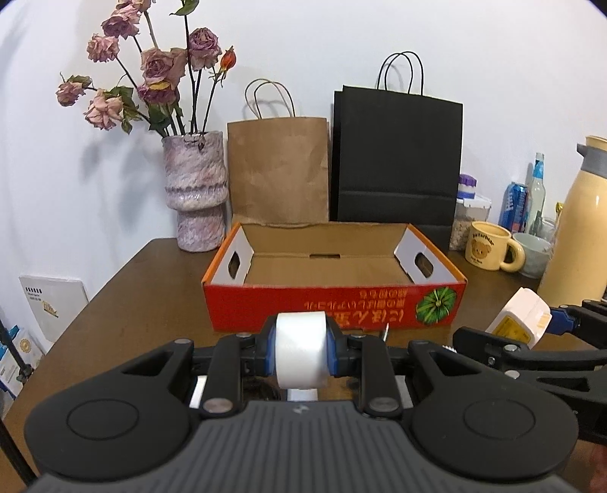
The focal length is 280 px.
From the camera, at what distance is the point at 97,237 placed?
0.67m

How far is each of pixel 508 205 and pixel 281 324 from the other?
0.79m

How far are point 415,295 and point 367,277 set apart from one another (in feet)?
0.53

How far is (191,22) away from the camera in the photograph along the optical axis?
45.3 centimetres

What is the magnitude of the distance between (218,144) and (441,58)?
0.56 metres

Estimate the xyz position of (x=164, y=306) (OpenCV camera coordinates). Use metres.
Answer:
(-0.209, 0.080, 0.391)

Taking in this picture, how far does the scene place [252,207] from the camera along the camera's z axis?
0.59m

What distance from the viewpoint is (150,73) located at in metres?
0.33

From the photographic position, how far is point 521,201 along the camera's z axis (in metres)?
0.59

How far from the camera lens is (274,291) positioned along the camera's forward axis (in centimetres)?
31.6

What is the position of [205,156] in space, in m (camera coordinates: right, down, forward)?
(-0.181, -0.182, 0.488)

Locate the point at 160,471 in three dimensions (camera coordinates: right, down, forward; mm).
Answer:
(-25, 39, 35)

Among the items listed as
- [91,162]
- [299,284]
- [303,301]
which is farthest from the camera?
[91,162]

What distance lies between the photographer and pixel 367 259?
0.55 metres

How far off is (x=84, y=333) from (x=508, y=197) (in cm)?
98.2

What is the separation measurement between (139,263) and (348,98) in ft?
1.71

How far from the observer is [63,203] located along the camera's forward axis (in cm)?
62.0

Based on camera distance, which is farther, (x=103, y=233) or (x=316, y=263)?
(x=103, y=233)

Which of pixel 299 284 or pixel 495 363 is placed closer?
pixel 495 363

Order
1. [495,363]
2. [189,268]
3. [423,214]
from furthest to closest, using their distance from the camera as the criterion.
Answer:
1. [423,214]
2. [189,268]
3. [495,363]

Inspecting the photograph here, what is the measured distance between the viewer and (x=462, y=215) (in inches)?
21.75

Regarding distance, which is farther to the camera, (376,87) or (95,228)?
(95,228)

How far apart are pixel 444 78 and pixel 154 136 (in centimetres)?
71.2
